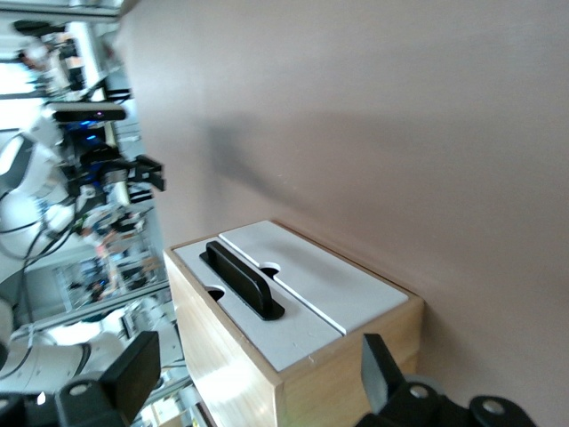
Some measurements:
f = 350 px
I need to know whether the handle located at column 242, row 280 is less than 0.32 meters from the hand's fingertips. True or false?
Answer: True
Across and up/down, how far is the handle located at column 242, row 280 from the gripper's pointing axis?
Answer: 0.040 meters to the left, 0.048 meters down
